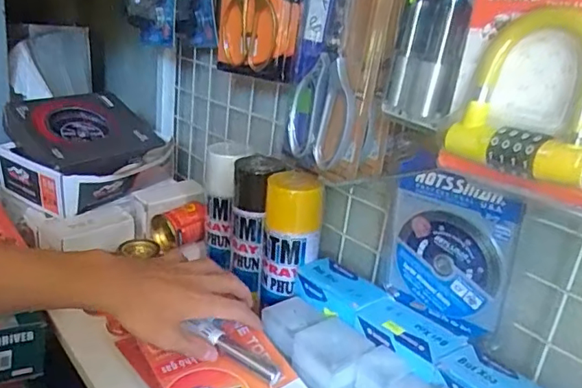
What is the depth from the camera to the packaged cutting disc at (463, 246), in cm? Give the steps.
Edges: (419, 154), (477, 339)
Physical span across the view ≈ 18.3 cm
Span in pixels = √((477 - 419)² + (339 - 154)²) = 194 px
Focal length ≈ 550 px
Distance = focal length · physical span / span in pixels = 550 · 18.3 / 194 = 51.9 cm
